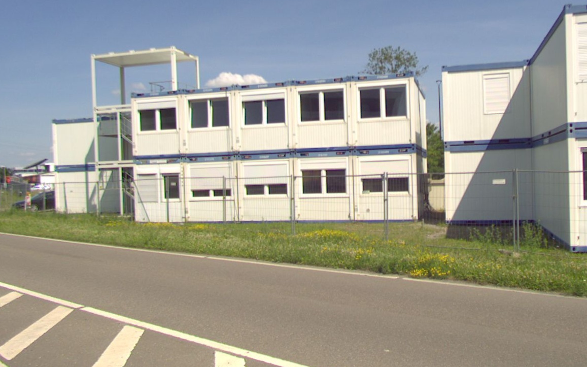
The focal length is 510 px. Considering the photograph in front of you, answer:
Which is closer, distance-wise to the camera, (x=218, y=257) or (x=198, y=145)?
(x=218, y=257)

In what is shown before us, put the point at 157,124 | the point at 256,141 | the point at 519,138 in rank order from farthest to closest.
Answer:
the point at 157,124 > the point at 256,141 > the point at 519,138

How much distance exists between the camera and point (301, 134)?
20.2 m

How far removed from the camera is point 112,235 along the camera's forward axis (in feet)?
48.3

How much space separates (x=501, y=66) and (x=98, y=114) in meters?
20.4

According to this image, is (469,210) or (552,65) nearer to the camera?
(552,65)

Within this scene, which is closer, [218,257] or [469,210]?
[218,257]

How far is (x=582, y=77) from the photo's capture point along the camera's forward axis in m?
11.0

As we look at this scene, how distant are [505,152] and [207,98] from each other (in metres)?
12.1

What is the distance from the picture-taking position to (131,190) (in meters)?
28.0

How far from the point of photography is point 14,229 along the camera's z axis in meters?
18.5

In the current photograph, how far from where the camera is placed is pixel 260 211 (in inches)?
820

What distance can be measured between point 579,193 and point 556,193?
1.99 meters

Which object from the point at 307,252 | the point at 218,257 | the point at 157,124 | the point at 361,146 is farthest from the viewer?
the point at 157,124

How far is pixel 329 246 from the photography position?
10403mm

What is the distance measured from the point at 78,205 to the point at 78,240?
57.9 ft

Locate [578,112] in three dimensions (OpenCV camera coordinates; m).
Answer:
(6.51, -1.57, 11.05)

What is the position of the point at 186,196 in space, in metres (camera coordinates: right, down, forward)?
(-4.48, 0.51, 21.87)

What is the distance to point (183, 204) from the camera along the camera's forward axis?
863 inches

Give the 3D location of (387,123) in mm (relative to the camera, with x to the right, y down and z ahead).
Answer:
(3618, -2248, 19073)

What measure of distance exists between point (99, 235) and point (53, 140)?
63.2ft

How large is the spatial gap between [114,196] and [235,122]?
41.3 ft

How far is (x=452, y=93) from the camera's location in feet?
58.1
